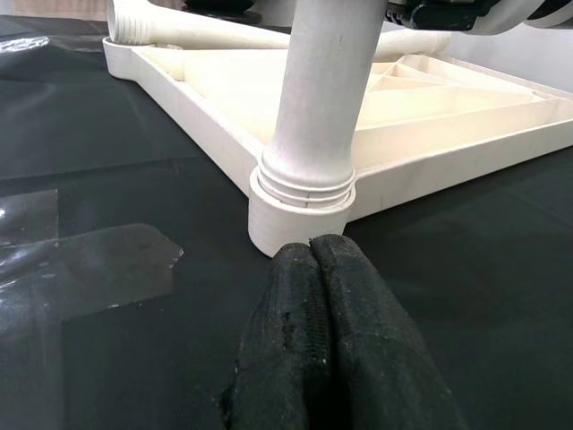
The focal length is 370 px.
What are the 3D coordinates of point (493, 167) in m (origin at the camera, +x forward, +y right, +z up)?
(0.308, 0.172, 0.039)

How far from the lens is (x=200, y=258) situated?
188 millimetres

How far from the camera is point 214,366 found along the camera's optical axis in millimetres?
141

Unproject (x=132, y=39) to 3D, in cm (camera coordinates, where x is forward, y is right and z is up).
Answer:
(36.8, -15.9, 17.6)

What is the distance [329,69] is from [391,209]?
0.13 metres

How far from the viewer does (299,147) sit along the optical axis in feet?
0.52

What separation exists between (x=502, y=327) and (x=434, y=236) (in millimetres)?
68

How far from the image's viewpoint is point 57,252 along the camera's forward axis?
6.97 inches

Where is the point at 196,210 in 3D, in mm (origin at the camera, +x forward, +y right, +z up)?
(219, -56, 3)

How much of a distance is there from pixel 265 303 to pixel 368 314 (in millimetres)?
20

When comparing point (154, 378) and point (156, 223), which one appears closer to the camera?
point (154, 378)

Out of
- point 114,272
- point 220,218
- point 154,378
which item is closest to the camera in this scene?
point 154,378

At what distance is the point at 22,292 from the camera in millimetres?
156

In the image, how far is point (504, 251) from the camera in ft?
0.75

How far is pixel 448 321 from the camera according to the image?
0.576 feet

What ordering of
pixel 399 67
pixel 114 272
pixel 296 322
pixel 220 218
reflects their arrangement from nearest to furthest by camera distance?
pixel 296 322 → pixel 114 272 → pixel 220 218 → pixel 399 67

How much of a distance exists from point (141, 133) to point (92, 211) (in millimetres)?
106

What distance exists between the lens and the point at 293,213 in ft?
0.54

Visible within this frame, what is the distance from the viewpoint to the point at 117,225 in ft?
0.65

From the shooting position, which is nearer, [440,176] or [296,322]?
[296,322]

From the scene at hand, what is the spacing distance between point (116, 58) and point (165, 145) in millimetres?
165

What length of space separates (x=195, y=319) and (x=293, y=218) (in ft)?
0.20

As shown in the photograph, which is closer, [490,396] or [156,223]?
[490,396]
